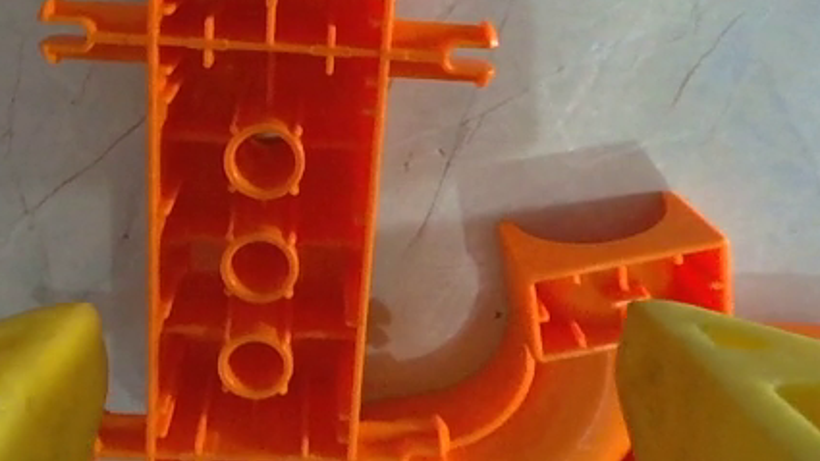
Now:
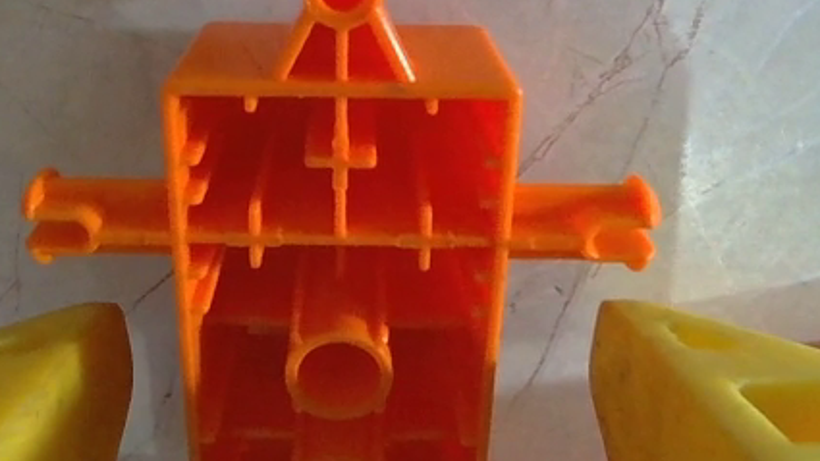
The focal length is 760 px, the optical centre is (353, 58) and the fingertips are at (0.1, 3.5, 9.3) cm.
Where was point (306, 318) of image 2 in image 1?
[242, 119]
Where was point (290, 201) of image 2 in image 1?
[235, 22]
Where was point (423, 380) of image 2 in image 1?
[327, 191]
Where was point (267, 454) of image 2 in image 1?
[207, 264]
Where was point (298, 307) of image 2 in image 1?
[236, 112]
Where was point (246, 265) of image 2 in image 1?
[200, 66]
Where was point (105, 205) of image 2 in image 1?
[99, 20]
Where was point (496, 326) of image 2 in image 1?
[379, 121]
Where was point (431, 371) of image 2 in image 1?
[334, 183]
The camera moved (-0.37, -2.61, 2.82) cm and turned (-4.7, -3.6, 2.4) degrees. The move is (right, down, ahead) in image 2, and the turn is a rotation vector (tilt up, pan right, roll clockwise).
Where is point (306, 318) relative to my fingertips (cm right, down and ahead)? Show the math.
Same point in image 1: (242, 119)
Lens distortion: small
Corrected for the turn = (242, 119) rotated by (4.7, 3.6, -2.4) degrees = (292, 60)
Disparity in y = 60 - 318 = -258 px
Pixels from centre = 60 - 58 = 2 px
Depth = (focal length * move down - pixels from centre * move ahead) / disparity = (760 * (-2.61) - 2 * 2.82) / (-258) = (-1983.6 - 5.64) / (-258) = -1989.24 / (-258) = 7.7 cm
Right of the camera = (x - centre x) * depth / focal length = (306 - 353) * 7.7 / 760 = -0.5 cm
Down from the camera = (y - centre y) * depth / focal length = (318 - 58) * 7.7 / 760 = 2.6 cm
Offset = (right, down, depth) - fingertips = (-0.5, 2.6, 7.7) - (0.1, 3.5, 9.3) = (-0.6, -0.9, -1.6) cm
Would the fingertips close on that exact spot? maybe
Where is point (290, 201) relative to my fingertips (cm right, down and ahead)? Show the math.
Same point in image 1: (235, 22)
Lens distortion: small
Corrected for the turn = (235, 22) rotated by (4.7, 3.6, -2.4) degrees = (280, -36)
Disparity in y = -36 - 201 = -237 px
Pixels from centre = -36 - 58 = -94 px
Depth = (focal length * move down - pixels from centre * move ahead) / disparity = (760 * (-2.61) - (-94) * 2.82) / (-237) = (-1983.6 - (-265.08)) / (-237) = -1718.52 / (-237) = 7.3 cm
Right of the camera = (x - centre x) * depth / focal length = (290 - 353) * 7.3 / 760 = -0.6 cm
Down from the camera = (y - centre y) * depth / focal length = (201 - 58) * 7.3 / 760 = 1.4 cm
Offset = (right, down, depth) - fingertips = (-0.6, 1.4, 7.3) - (0.1, 3.5, 9.3) = (-0.7, -2.1, -2.0) cm
Would the fingertips close on that exact spot? no
